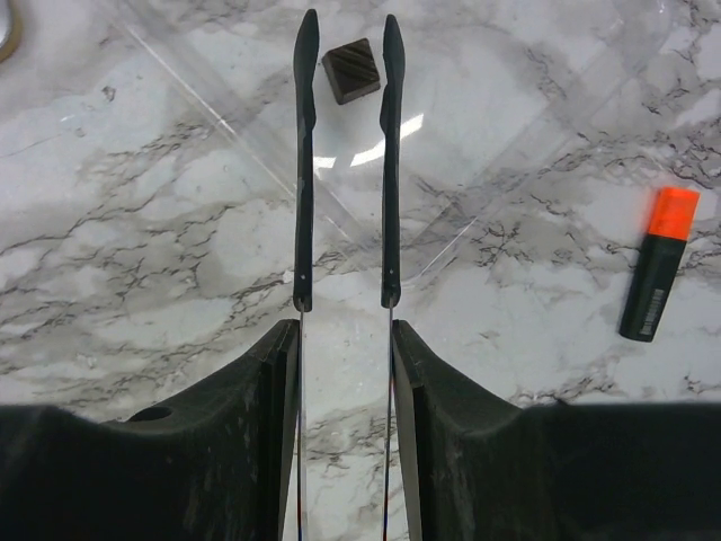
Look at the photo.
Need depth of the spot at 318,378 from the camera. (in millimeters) ~275 mm
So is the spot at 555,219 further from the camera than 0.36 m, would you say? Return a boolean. false
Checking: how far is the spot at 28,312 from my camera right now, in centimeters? ~23.7 cm
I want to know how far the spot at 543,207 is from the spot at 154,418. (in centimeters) ~27.1 cm
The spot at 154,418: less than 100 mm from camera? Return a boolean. true
